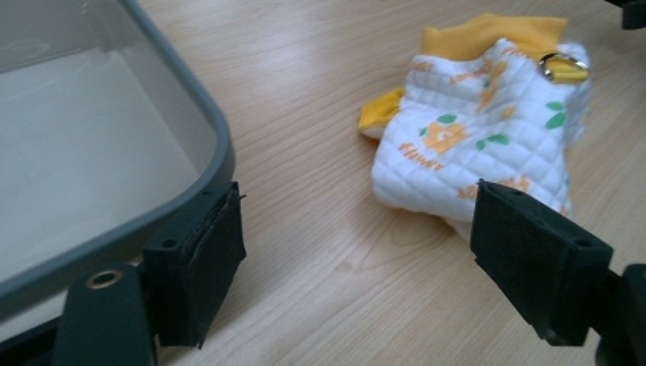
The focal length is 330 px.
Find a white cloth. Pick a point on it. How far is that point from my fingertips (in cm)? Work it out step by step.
Where the fingertips would meet: at (353, 202), depth ≈ 11.2 cm
White cloth: at (485, 124), depth ≈ 18.4 cm
Forward = object depth - fingertip depth = 18.4 - 11.2 = 7.2 cm
Right of the fingertips ≈ 8.1 cm
Down from the fingertips ≈ -3.9 cm
Total distance = sqrt(forward^2 + right^2 + down^2) = sqrt(7.2^2 + 8.1^2 + (-3.9)^2) = 11.5 cm
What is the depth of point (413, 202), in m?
0.178
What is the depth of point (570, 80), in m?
0.167
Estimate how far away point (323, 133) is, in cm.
25.6
